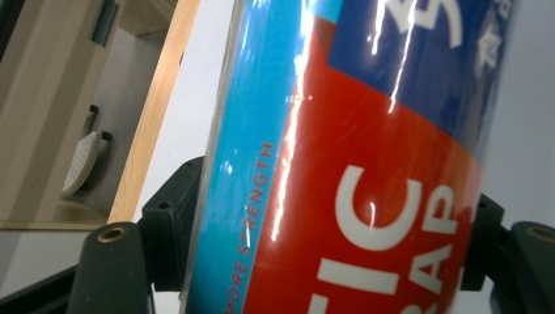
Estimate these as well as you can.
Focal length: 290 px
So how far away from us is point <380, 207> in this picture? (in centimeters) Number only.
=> 5.2
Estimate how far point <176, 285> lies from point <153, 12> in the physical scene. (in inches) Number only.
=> 64.4
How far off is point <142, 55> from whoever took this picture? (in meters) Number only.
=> 1.602
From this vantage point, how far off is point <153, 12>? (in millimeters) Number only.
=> 1403
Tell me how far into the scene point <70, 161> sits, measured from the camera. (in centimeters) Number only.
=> 113.7
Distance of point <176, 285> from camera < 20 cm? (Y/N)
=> Y
